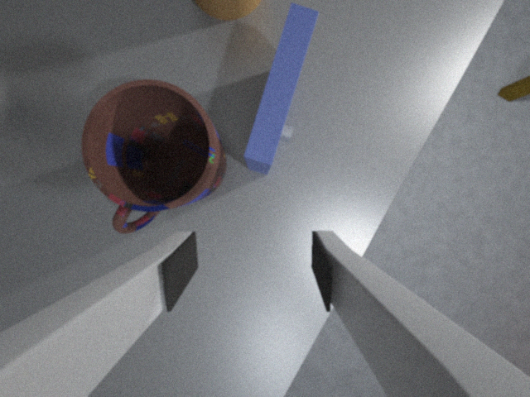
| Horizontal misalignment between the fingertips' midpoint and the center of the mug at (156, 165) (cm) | 10.1 |
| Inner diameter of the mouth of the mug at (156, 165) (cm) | 8.8 |
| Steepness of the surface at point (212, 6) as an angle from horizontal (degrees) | 86 |
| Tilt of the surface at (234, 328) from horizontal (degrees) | 0 |
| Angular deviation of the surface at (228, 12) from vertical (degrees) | 5 |
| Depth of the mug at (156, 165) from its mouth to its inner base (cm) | 10.2 |
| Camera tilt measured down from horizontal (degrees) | 88 |
